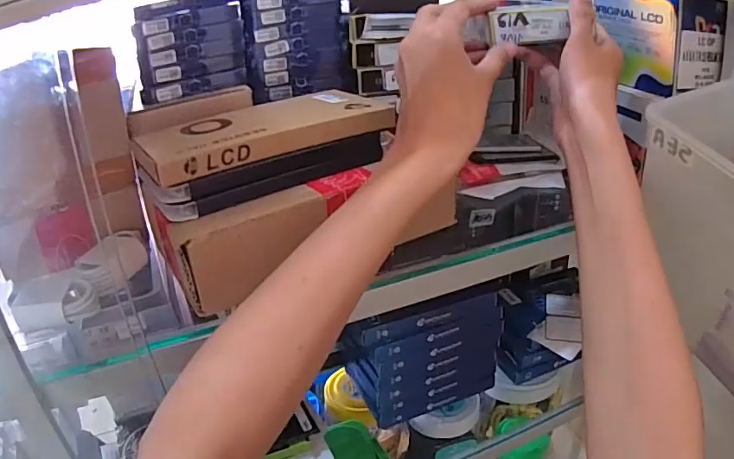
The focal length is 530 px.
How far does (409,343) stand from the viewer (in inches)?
18.79

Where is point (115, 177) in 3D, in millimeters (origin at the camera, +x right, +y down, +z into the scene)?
(-194, -43, 377)

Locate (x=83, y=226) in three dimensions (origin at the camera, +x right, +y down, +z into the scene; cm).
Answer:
(-22.0, -0.6, 37.2)

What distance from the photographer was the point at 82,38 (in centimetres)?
35.1

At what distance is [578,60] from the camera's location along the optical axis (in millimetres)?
329

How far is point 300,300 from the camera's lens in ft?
0.84

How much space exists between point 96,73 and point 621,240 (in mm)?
371

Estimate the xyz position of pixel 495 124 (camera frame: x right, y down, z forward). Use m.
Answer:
(0.147, -0.122, 0.592)

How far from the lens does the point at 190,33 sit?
15.40 inches

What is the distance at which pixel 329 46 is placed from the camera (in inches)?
18.27

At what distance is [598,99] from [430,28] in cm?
11.6

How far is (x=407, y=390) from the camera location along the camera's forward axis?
0.50 m

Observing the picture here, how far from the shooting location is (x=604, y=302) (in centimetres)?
28.0

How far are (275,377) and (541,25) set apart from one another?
0.30m

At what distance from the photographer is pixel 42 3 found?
0.569 feet
